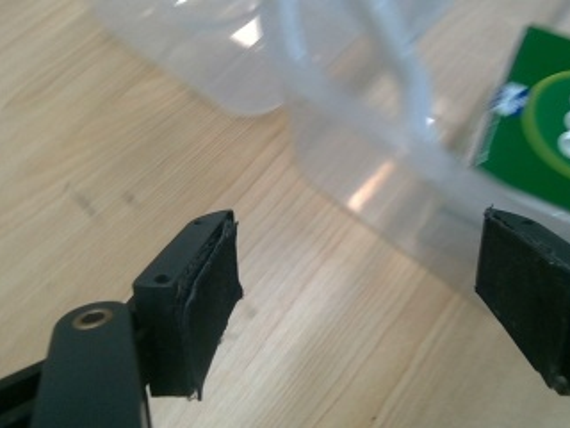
### Is the spot at (182, 204) in excess of 50 cm from the lens? Yes or no?
no

### Quick one: depth of the spot at (161, 245)? A rough figure will do.
23 cm

### camera distance: the spot at (132, 266) less than the spot at (234, 77)? Yes or no?
yes

### How far away from the viewer does the spot at (401, 293) sit? A rough figure will do.
20 cm

### Looking at this photo, what's the depth of the spot at (41, 213)? A rough figure will do.
24 cm

### depth of the spot at (107, 282)
A rough figure will do.
22 cm

### If I drew a straight line from the spot at (401, 293) to the spot at (107, 282), how long would it be? A rough figure will do.
16 cm

### Find the real distance, not the image one, between the spot at (234, 77) and the spot at (132, 266). A rough figure will do.
14 cm

